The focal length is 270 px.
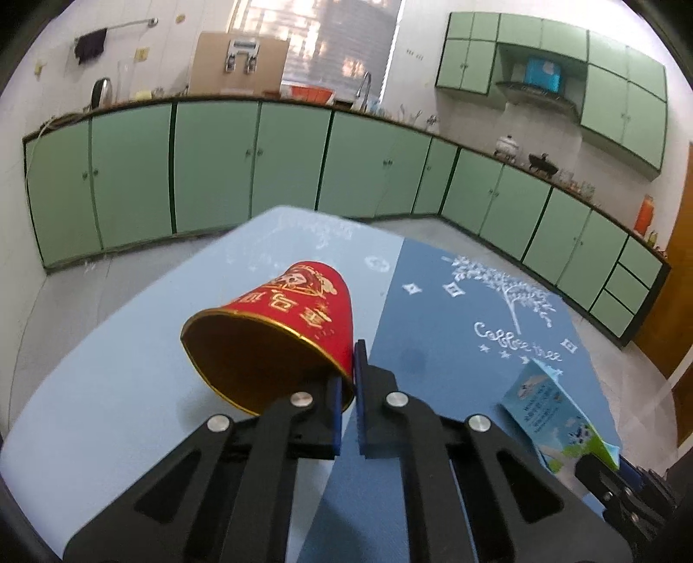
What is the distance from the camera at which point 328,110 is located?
1.276 metres

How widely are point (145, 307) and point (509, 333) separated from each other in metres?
0.386

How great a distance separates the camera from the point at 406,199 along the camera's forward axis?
2059 millimetres

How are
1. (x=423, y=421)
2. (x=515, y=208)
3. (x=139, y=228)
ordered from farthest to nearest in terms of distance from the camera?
(x=515, y=208)
(x=139, y=228)
(x=423, y=421)

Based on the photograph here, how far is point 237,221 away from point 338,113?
0.860m

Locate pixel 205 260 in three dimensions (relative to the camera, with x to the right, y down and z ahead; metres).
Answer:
(-0.167, -0.028, 0.277)

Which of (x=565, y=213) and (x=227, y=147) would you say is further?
(x=565, y=213)

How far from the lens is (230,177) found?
3.984ft

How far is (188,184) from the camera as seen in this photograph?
1.094m

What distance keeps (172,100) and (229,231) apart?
2.681ft

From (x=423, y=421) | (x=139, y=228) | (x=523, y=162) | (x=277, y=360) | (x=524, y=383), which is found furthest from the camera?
(x=523, y=162)

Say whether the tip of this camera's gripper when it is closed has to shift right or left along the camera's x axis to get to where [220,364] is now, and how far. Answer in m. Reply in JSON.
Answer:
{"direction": "left", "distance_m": 0.066}

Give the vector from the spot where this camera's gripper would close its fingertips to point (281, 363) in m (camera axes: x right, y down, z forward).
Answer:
(-0.037, 0.009, 0.011)

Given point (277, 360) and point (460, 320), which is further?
point (460, 320)

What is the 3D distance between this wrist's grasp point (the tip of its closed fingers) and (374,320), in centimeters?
11.9

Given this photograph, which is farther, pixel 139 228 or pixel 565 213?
pixel 565 213

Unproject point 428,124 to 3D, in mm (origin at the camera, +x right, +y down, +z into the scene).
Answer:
(832, -1671, 2321)

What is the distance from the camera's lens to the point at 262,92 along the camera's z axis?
1.077 metres

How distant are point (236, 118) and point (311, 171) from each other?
0.565 metres

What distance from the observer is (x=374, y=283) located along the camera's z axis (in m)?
0.299

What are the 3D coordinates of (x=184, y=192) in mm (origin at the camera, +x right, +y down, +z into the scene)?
(-831, -464, 1100)

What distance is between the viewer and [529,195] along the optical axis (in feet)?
5.507

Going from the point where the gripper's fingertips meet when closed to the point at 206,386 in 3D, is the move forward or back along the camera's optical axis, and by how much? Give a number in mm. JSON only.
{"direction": "forward", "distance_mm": 24}

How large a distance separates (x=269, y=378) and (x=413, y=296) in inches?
7.82

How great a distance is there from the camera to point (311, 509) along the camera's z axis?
0.338ft

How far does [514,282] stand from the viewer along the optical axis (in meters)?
0.381

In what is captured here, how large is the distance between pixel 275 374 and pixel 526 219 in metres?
2.256
